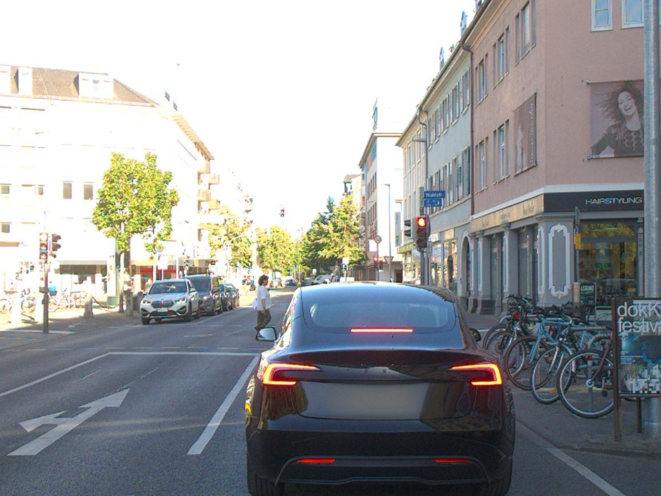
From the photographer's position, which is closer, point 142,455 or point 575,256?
point 142,455

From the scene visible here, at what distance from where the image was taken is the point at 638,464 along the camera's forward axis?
7.52 meters

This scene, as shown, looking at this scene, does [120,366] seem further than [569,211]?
No

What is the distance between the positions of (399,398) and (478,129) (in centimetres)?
3396

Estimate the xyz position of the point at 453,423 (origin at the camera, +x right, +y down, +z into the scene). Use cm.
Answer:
(75, 102, 562)

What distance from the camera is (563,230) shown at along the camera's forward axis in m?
27.1

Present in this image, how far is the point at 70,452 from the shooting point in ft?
26.7

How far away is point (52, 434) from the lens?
355 inches

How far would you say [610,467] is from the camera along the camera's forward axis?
7.31 meters

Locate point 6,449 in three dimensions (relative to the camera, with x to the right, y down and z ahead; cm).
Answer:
(-290, 172, 832)

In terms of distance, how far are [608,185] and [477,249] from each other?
1260cm

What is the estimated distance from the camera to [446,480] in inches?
223

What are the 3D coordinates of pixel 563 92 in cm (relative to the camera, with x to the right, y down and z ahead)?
(686, -435, 2731)

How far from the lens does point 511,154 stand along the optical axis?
3220 cm

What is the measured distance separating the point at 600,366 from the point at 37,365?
36.2 feet

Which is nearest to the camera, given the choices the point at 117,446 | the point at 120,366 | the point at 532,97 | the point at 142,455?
the point at 142,455

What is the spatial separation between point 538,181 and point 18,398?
1962cm

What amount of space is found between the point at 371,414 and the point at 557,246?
22394 mm

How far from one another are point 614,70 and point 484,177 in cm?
1165

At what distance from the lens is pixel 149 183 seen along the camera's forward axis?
1769 inches

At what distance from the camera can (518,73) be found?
102 feet

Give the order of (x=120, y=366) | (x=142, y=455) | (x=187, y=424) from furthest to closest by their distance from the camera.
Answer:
(x=120, y=366)
(x=187, y=424)
(x=142, y=455)

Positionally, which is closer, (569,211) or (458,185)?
(569,211)
